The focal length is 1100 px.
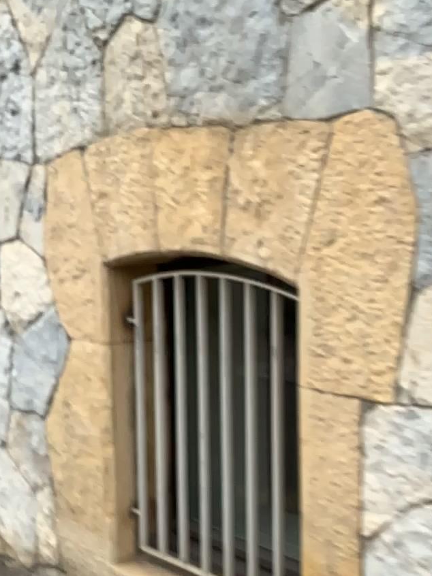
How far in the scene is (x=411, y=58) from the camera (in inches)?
97.1

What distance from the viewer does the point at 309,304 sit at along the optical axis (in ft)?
9.01

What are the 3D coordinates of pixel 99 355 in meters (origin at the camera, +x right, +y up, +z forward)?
(-0.38, -0.22, 3.55)

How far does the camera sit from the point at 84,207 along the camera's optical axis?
3.47m

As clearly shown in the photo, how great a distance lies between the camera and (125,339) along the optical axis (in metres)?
3.50

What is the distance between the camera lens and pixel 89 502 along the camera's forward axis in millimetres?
3649

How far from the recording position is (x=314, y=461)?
2.77m

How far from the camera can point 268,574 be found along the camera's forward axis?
350 cm

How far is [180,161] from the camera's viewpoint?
310 centimetres

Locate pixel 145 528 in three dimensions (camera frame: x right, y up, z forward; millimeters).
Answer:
(-231, -792, 3588)

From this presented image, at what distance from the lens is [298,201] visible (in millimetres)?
2744

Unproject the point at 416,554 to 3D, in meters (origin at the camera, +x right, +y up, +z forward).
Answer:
(0.46, -0.61, 2.56)
